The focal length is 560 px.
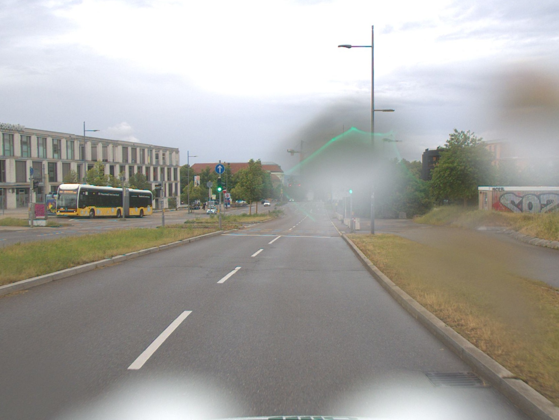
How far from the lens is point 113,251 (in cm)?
1529

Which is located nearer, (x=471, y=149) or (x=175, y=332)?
(x=175, y=332)

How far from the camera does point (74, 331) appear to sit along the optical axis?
22.3 ft

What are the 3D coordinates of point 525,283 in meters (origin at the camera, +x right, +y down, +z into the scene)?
(4.38, 1.24, 10.02)

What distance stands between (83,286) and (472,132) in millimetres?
43134

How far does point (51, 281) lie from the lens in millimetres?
10890

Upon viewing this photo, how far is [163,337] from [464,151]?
4502cm

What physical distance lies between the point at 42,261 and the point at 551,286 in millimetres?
10415

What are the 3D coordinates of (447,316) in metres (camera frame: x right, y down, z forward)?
(2.18, 1.32, 7.34)

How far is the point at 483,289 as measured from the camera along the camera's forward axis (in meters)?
9.29

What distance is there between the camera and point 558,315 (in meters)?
7.31

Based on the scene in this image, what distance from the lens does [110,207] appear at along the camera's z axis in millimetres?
62921

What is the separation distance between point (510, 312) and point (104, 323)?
17.5 ft

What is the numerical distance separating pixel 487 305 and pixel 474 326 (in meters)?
1.47

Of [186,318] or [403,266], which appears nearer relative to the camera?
[186,318]

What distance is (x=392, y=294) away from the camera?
32.4ft

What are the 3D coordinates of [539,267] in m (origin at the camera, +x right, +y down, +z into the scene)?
(5.74, 1.21, 12.41)

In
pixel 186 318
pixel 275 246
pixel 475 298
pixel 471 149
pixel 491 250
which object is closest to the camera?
pixel 186 318

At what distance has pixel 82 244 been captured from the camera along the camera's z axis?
699 inches

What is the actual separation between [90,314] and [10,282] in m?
3.07

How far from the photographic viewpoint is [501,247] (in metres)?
18.2

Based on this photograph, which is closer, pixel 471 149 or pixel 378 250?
pixel 378 250

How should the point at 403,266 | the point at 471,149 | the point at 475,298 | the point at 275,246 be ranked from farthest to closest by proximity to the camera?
the point at 471,149, the point at 275,246, the point at 403,266, the point at 475,298
